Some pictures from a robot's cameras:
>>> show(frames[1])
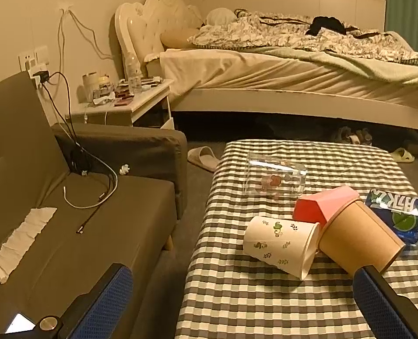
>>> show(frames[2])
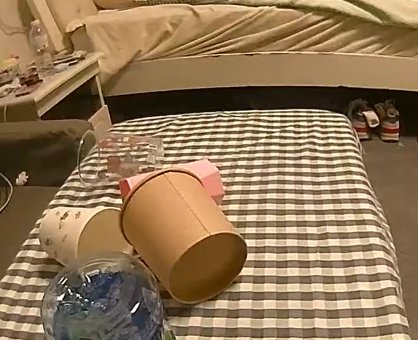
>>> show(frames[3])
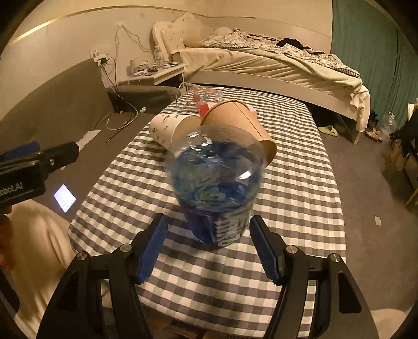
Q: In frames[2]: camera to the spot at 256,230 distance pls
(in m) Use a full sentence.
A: From where the picture was taken, the spot at 256,230 is about 0.384m away.
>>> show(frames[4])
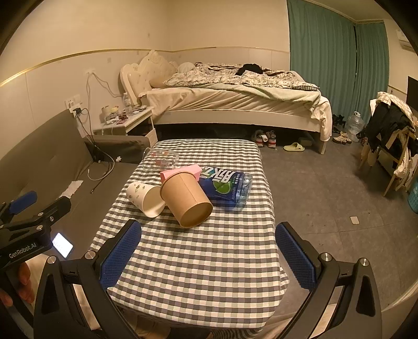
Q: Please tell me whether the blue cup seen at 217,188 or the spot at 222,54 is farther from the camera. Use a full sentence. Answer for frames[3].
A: Of the pair the blue cup seen at 217,188 and the spot at 222,54, the one farther out is the spot at 222,54.
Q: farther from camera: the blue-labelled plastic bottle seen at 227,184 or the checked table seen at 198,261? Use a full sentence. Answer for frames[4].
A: Of the blue-labelled plastic bottle seen at 227,184 and the checked table seen at 198,261, the more remote from the camera is the blue-labelled plastic bottle.
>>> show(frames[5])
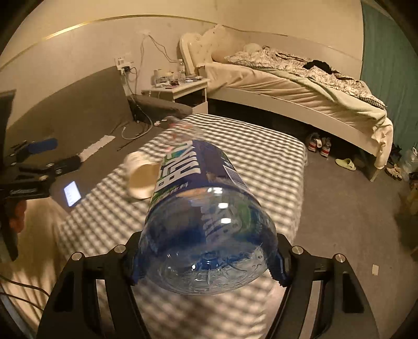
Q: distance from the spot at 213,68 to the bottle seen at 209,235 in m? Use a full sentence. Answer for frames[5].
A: The direct distance between the spot at 213,68 and the bottle seen at 209,235 works out to 1.615m.
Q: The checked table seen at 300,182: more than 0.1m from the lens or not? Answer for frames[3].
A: Yes
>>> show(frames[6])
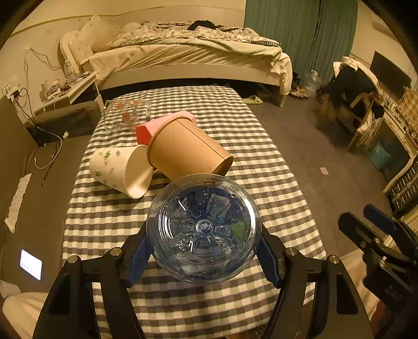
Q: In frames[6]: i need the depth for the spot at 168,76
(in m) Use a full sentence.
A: In camera coordinates, the spot at 168,76 has a depth of 1.144m.
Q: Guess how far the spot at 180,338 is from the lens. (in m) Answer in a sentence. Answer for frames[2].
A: The distance between the camera and the spot at 180,338 comes out to 0.286m.
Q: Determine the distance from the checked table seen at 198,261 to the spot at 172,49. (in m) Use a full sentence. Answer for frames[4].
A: The segment joining the checked table seen at 198,261 and the spot at 172,49 has a length of 3.232m.
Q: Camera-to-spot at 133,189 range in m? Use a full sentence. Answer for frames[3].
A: The range from the camera to the spot at 133,189 is 0.220m.
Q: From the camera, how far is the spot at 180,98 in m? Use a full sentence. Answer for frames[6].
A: From where the picture was taken, the spot at 180,98 is about 0.401m away.
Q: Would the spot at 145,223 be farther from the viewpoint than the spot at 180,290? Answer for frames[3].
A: Yes
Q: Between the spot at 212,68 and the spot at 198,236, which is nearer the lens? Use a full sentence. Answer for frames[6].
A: Between the spot at 212,68 and the spot at 198,236, the nearer to the camera turns out to be the spot at 198,236.
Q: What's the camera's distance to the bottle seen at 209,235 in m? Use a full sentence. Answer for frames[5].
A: The bottle seen at 209,235 lies at roughly 0.066m from the camera.
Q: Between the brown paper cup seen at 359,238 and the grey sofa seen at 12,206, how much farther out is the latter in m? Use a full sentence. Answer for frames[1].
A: Compared with the brown paper cup seen at 359,238, the grey sofa seen at 12,206 is farther from the lens by 0.452m.
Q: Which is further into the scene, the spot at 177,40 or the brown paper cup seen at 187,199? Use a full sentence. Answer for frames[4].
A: Between the spot at 177,40 and the brown paper cup seen at 187,199, the object deeper in the scene is the spot at 177,40.
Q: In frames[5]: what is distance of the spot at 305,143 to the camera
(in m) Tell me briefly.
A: The camera is separated from the spot at 305,143 by 1.319m.
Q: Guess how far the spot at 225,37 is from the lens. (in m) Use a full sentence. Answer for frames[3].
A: The camera sees the spot at 225,37 at a depth of 1.181m.
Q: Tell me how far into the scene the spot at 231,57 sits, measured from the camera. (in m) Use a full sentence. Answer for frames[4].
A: Relative to the camera, the spot at 231,57 sits at a depth of 2.225m.
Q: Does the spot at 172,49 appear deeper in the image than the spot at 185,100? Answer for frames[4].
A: Yes
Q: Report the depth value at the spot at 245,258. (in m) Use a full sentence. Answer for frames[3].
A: The distance from the camera to the spot at 245,258 is 0.153m.
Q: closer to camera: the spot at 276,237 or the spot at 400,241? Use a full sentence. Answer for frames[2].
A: From the camera's viewpoint, the closer of the spot at 276,237 and the spot at 400,241 is the spot at 276,237.
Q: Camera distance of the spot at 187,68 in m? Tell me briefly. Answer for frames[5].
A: From the lens, the spot at 187,68 is about 1.327m away.
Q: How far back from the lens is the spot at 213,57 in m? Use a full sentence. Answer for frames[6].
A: The distance between the lens and the spot at 213,57 is 1.061m.
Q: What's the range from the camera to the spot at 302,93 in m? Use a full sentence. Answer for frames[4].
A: In camera coordinates, the spot at 302,93 has a depth of 1.151m.
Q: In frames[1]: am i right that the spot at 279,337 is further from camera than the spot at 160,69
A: No
